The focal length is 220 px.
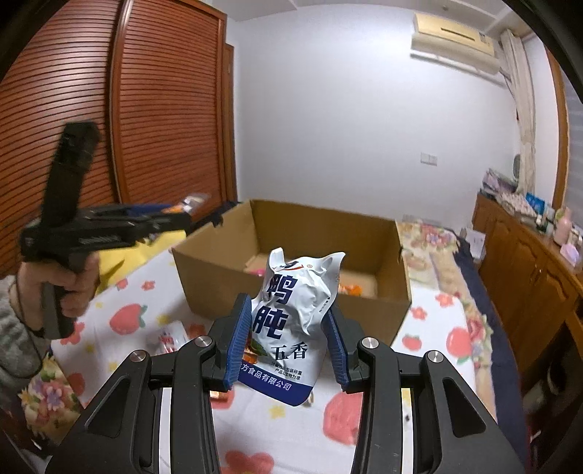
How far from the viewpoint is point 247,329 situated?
0.101 metres

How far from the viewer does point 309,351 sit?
0.321 ft

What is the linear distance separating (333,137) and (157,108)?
1.569 m

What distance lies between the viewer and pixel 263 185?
2370 mm

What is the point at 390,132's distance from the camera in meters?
1.668

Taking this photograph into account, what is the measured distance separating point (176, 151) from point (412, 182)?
75.41 inches

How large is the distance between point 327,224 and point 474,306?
0.751 meters

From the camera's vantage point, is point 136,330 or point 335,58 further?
point 335,58

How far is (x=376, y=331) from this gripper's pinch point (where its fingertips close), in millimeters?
149

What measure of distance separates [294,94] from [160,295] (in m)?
2.102

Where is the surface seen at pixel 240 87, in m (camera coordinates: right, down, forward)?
(-0.475, -1.620, 1.925)

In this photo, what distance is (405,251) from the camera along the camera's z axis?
3.428ft

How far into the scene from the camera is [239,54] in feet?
5.682

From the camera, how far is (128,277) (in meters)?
0.406

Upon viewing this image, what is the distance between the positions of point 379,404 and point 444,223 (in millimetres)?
2373

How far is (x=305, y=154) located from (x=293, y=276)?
2.137 m

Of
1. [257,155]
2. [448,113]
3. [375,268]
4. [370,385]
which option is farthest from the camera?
[257,155]

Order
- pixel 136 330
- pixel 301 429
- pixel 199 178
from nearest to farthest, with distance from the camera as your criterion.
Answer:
pixel 301 429 < pixel 136 330 < pixel 199 178

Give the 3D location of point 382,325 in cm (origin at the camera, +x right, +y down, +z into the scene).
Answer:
(10.5, 9.0, 21.4)

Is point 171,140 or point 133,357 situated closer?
point 133,357

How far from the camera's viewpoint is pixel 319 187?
216.6 centimetres

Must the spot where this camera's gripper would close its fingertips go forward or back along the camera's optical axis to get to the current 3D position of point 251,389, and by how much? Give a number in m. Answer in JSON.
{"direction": "forward", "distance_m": 0.100}

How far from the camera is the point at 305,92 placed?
5.784 feet

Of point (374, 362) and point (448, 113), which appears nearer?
point (374, 362)

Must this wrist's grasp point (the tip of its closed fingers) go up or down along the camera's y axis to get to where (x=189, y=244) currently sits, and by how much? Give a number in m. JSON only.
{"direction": "up", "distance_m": 0.033}

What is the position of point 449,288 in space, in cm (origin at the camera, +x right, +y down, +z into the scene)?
(69.5, 19.9, 75.3)

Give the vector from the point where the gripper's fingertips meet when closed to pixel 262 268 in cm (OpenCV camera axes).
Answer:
(-5.0, 1.8, 33.4)
